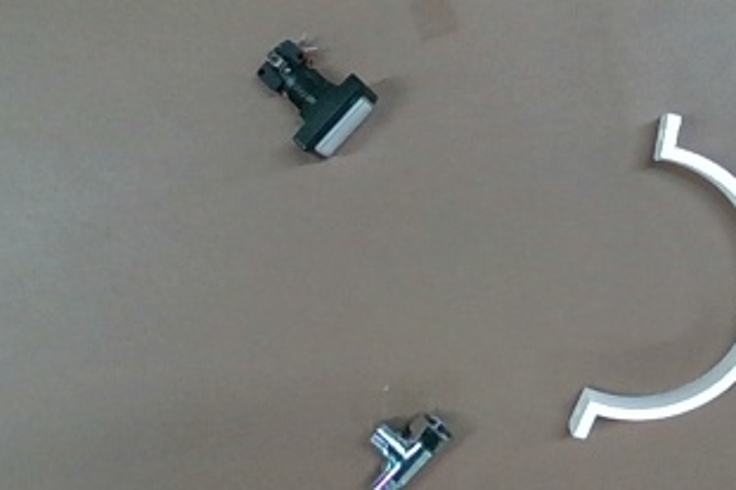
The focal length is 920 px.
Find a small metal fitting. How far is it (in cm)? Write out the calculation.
Pixel: (412, 441)
Endpoints: (379, 428), (420, 470)
Apparent span = √((420 - 379)² + (470 - 428)²) = 59 px
Physical span ≈ 3.5 cm
Depth = focal length × physical span / apparent span = 920 × 3.5 / 59 = 54.6 cm
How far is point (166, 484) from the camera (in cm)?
57.0
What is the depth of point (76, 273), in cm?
55.3
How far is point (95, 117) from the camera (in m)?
0.54
